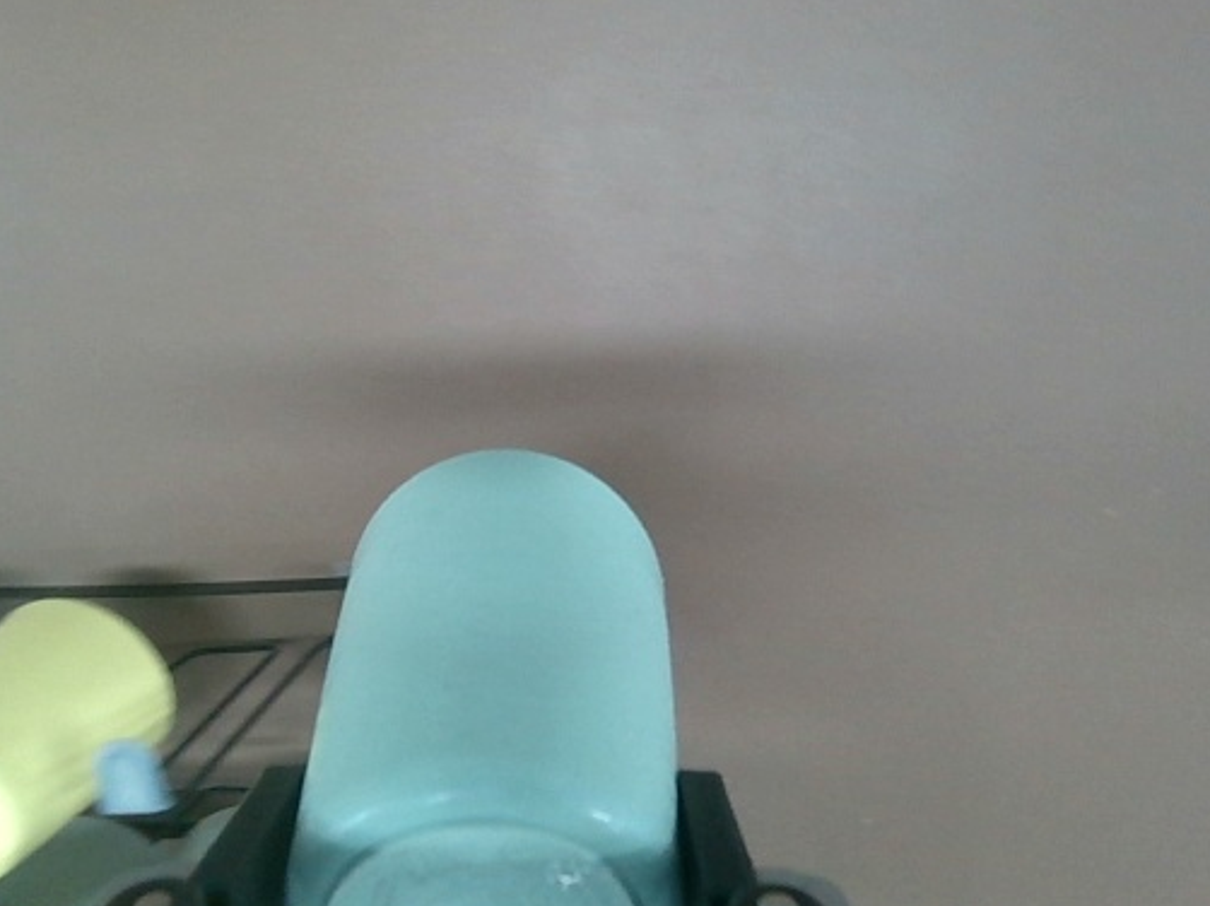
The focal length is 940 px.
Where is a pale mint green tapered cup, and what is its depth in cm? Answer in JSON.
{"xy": [483, 895], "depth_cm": 12.3}
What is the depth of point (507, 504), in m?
0.178
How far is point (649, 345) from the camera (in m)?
0.399
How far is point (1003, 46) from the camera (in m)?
0.363
